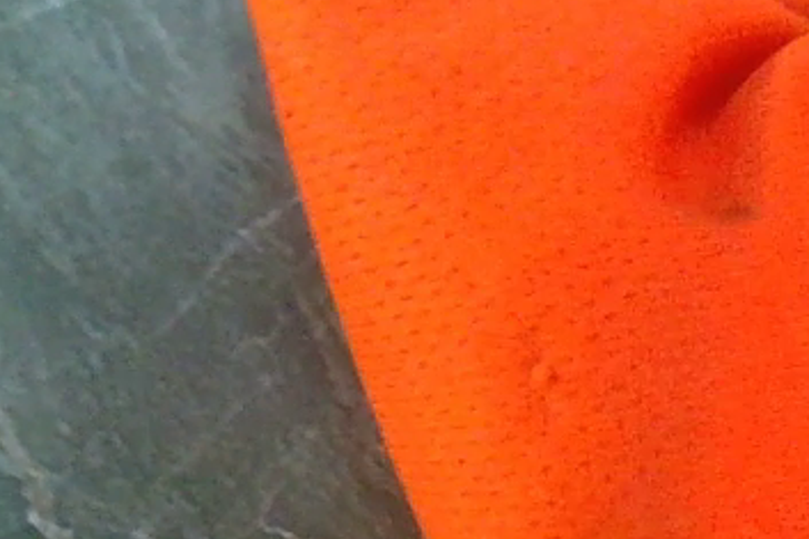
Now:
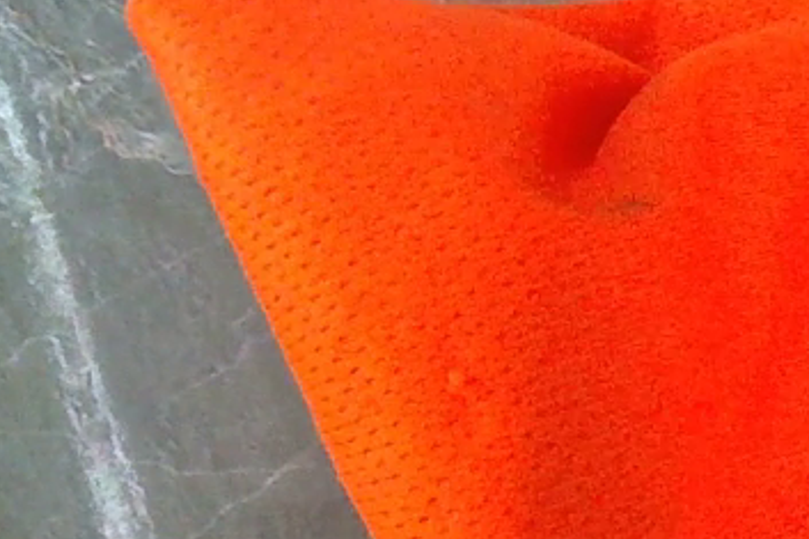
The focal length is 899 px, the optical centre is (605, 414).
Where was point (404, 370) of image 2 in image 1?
moved
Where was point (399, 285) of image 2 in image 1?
moved
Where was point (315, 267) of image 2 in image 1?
moved
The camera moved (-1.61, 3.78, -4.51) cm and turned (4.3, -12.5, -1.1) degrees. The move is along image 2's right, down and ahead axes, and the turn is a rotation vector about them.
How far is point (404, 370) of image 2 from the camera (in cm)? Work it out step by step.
In image 1: it moved, so can't triangulate
Depth ≈ 6.5 cm
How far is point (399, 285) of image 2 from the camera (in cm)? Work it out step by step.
In image 1: it moved, so can't triangulate
Depth ≈ 6.6 cm
